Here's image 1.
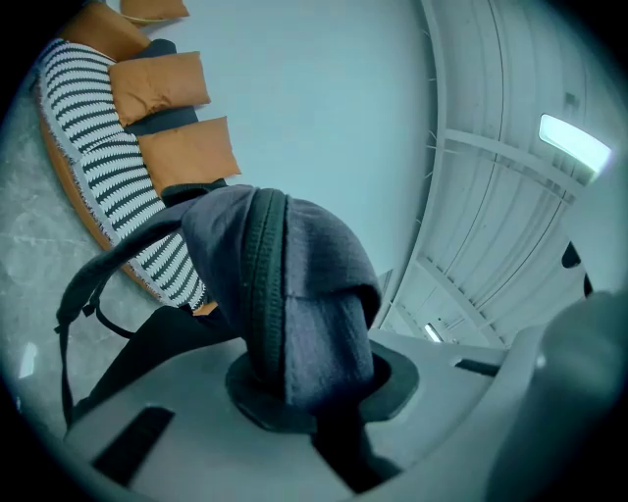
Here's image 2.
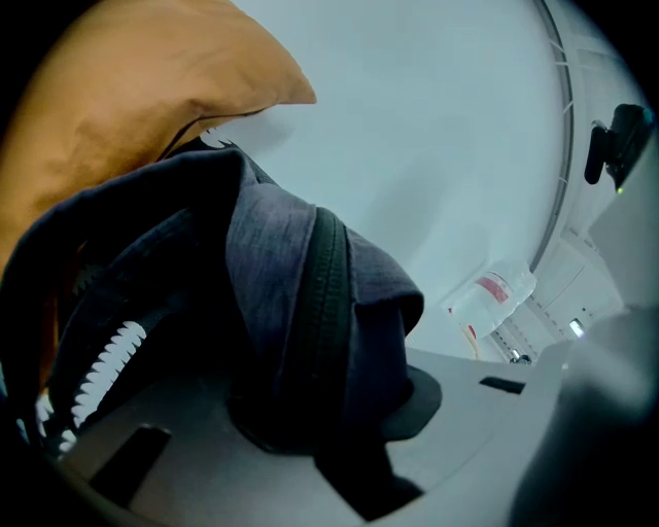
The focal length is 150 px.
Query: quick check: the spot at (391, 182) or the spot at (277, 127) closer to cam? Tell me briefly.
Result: the spot at (277, 127)
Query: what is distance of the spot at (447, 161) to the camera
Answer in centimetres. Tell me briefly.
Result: Somewhere near 32 cm.
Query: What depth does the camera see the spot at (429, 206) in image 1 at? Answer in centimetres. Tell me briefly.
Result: Depth: 163 cm.
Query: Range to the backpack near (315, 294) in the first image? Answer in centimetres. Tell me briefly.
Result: I'd estimate 7 cm.
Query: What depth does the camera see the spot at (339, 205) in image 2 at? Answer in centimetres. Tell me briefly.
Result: Around 33 cm.
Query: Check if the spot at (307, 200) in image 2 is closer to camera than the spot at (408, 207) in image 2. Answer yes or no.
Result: Yes.
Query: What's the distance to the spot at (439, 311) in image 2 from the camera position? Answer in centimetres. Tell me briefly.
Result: Depth: 64 cm.
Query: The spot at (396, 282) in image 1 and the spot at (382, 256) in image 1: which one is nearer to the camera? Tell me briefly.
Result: The nearer one is the spot at (382, 256) in image 1.
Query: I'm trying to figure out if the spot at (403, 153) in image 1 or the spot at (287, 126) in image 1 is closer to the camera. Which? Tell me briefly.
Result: Closer: the spot at (287, 126) in image 1
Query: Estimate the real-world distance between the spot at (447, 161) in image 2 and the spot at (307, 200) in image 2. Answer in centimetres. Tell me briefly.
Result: About 40 cm, straight-line.
